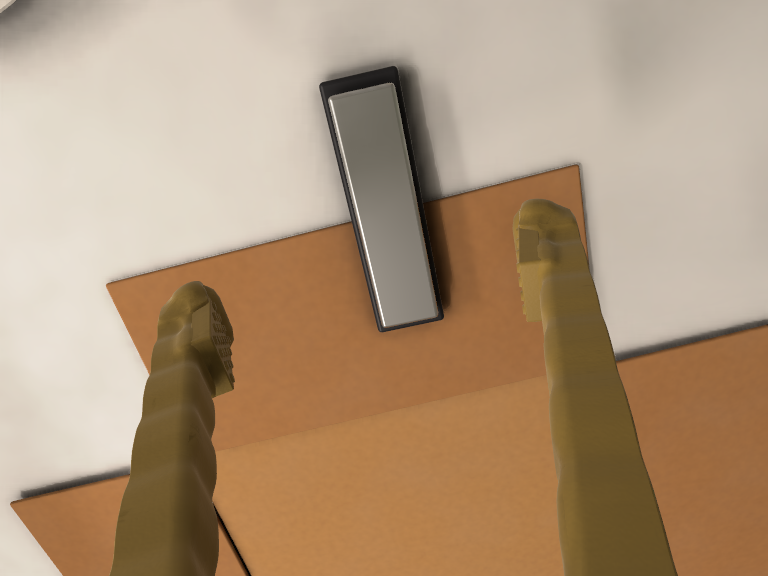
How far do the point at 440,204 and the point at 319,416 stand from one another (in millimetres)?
134

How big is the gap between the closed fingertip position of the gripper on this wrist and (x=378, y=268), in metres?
0.07

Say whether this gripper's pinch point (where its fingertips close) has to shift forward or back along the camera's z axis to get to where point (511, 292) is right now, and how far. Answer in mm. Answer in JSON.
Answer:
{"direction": "forward", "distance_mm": 90}

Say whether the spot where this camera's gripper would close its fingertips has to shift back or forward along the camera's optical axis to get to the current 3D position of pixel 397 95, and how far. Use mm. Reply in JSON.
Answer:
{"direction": "forward", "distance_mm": 46}

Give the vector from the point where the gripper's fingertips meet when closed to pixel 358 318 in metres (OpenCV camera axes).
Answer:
(-0.008, 0.020, 0.092)

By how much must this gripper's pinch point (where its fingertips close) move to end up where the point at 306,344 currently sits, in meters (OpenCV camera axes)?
(-0.035, 0.034, 0.097)

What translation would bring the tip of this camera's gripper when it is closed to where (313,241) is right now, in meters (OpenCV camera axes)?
(-0.029, -0.018, 0.076)

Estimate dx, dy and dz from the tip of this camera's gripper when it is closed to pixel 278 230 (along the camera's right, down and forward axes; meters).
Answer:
(-0.045, -0.023, 0.076)

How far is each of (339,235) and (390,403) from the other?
0.10m

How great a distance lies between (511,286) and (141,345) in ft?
0.63

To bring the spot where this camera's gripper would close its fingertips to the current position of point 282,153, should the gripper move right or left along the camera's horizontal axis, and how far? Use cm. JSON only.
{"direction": "left", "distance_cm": 4.1}

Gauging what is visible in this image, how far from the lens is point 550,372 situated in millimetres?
96

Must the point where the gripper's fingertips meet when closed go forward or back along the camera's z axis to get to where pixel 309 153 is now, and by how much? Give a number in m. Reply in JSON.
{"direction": "forward", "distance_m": 0.062}

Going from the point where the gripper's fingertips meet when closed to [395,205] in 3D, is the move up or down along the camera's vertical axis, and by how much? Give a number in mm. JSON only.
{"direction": "up", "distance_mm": 32}

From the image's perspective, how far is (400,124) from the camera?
0.709ft

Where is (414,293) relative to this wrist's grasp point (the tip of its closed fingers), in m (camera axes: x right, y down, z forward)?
(0.020, 0.007, 0.071)

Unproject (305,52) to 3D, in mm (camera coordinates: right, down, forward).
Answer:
(-33, -99, 218)

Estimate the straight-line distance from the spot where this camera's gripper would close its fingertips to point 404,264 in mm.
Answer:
67

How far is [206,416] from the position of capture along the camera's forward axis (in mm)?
121

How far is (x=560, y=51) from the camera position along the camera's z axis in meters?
0.22
